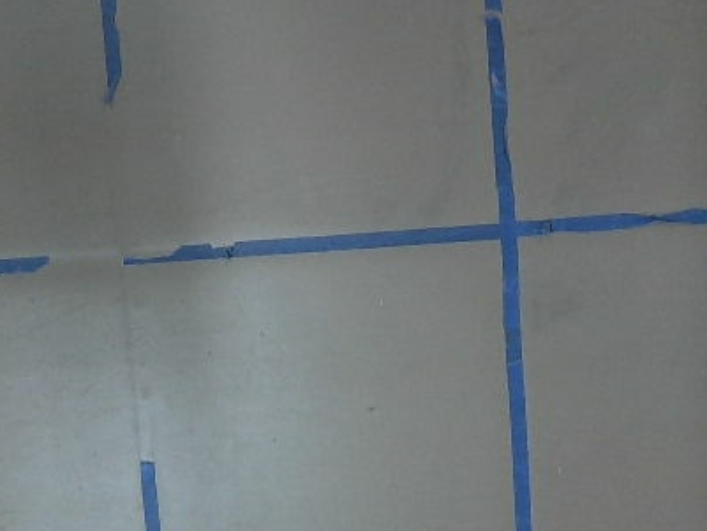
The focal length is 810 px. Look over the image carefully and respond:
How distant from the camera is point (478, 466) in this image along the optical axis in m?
0.532

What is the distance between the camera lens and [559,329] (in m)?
0.520

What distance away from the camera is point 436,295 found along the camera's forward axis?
524mm

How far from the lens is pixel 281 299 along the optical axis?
53.2 centimetres

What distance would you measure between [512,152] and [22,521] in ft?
1.361

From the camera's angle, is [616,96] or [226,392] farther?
[226,392]

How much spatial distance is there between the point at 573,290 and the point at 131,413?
0.992ft

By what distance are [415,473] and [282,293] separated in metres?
0.146

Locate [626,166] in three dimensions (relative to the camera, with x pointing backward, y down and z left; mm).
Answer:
(-508, -61, -169)

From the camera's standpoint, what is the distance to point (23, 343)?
0.549 meters

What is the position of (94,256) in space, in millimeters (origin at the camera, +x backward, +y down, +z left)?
(-540, -6, 173)

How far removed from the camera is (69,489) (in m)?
0.556

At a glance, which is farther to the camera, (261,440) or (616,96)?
(261,440)

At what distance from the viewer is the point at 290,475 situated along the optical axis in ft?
1.780

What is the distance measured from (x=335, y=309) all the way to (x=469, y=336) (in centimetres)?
8.8

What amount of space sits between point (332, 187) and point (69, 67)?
0.623 feet

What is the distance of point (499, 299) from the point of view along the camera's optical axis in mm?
521

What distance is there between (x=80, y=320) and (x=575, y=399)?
1.081 ft

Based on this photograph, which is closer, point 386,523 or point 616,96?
point 616,96

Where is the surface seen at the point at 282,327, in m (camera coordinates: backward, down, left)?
(-0.534, 0.040, 0.046)

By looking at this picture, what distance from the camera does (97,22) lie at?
52.6 cm
